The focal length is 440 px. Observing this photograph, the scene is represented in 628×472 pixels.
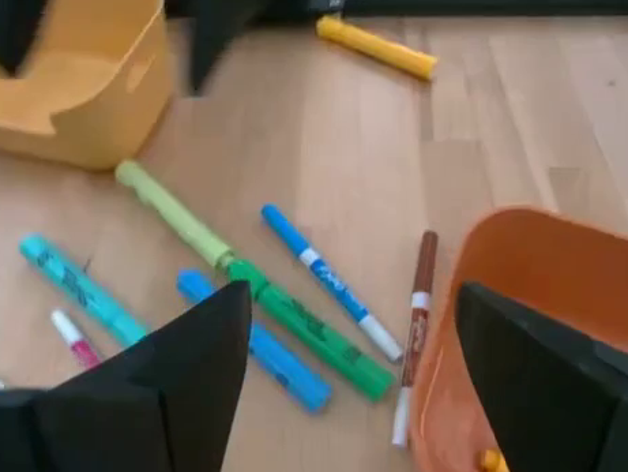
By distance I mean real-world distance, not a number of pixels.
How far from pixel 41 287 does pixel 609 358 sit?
1.060 ft

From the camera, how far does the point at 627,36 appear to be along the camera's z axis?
0.420 meters

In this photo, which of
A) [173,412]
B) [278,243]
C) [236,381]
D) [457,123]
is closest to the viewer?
[173,412]

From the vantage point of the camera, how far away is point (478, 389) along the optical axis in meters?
0.091

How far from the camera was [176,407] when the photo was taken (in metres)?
0.062

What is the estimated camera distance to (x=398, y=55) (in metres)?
0.392

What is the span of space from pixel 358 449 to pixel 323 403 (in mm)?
31

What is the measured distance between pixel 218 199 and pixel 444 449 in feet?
0.725

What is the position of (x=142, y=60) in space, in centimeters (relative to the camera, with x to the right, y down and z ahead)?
(-12.5, -12.8, 31.9)

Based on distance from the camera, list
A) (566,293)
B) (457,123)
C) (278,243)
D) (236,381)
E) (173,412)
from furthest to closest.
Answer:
(457,123), (278,243), (566,293), (236,381), (173,412)

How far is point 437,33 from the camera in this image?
0.428m

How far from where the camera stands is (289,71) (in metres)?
0.404

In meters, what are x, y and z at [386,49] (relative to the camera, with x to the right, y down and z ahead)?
(0.064, -0.166, 0.396)

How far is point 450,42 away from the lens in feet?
1.379

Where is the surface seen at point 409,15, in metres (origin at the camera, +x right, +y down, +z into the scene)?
(0.095, -0.220, 0.443)

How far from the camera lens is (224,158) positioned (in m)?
0.352

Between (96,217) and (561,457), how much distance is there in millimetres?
329

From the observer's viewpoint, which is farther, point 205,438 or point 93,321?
point 93,321

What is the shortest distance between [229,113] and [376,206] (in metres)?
0.153

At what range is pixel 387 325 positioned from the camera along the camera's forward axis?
27.7 cm

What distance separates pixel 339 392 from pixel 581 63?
0.364 m

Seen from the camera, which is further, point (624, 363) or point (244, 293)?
point (244, 293)
